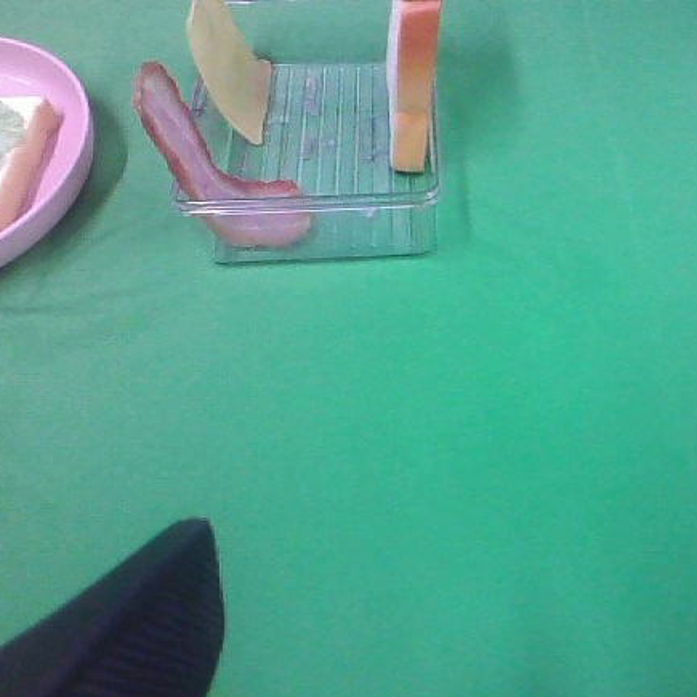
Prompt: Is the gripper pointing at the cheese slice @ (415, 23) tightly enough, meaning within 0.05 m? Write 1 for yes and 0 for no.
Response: 0

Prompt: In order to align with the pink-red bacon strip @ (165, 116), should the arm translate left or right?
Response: left

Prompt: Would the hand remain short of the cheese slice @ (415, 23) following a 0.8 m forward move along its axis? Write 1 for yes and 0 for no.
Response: 0

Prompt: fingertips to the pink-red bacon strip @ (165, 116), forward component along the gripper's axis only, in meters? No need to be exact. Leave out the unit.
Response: 0.31

